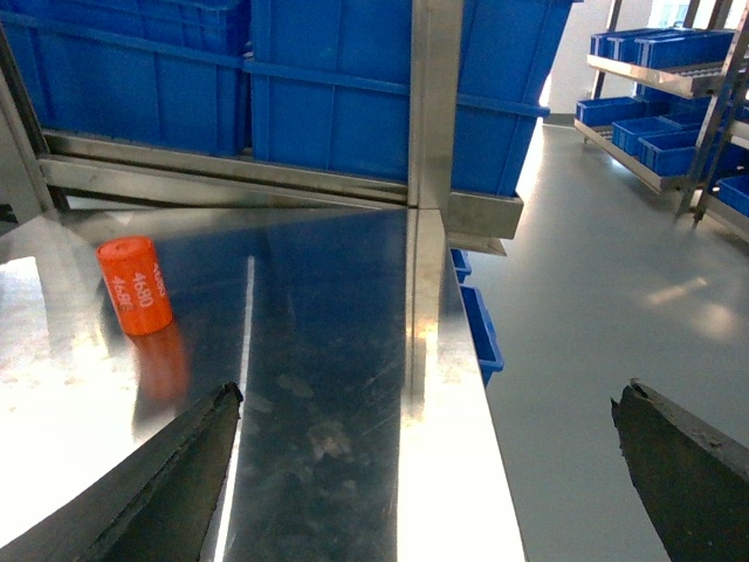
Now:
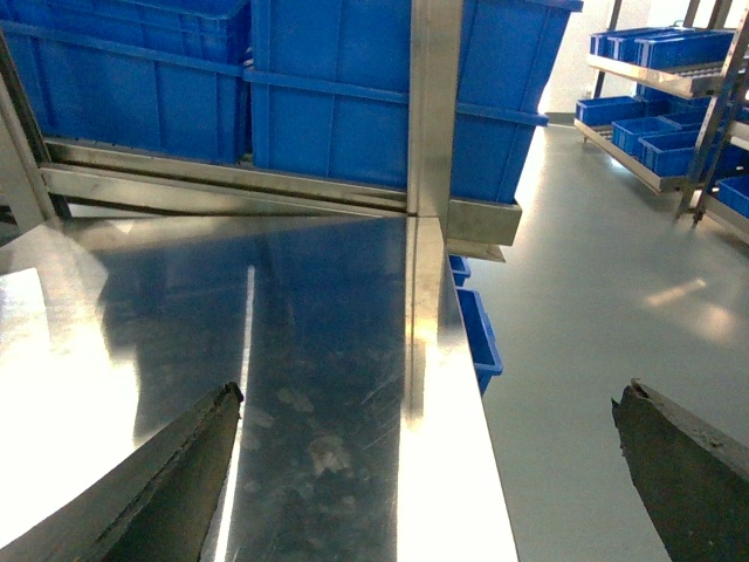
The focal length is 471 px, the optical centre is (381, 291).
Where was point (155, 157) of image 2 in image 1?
[154, 149]
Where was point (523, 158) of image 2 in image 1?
[524, 151]
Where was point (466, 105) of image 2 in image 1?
[467, 97]
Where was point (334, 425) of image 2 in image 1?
[334, 411]
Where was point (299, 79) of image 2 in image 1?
[299, 70]
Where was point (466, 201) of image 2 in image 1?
[467, 194]
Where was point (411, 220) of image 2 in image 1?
[411, 212]
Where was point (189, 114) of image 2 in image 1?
[188, 106]
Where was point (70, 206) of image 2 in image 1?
[69, 198]
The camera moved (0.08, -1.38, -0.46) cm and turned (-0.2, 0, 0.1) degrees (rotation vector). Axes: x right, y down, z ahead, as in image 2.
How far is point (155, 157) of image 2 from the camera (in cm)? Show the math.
Same point in image 1: (154, 149)
Lens distortion: small
With the camera's turn undone = (154, 149) rotated by (0.2, 0, -0.1) degrees = (154, 148)
Shift in y = 148 - 157 = -9 px, too small to triangulate
Estimated depth ~ 75.7 cm
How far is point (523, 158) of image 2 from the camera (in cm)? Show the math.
Same point in image 1: (524, 151)
Lens distortion: small
With the camera's turn undone = (524, 151) rotated by (0.2, 0, -0.1) degrees = (524, 149)
Shift in y = 149 - 158 = -9 px, too small to triangulate
Estimated depth ~ 76.3 cm
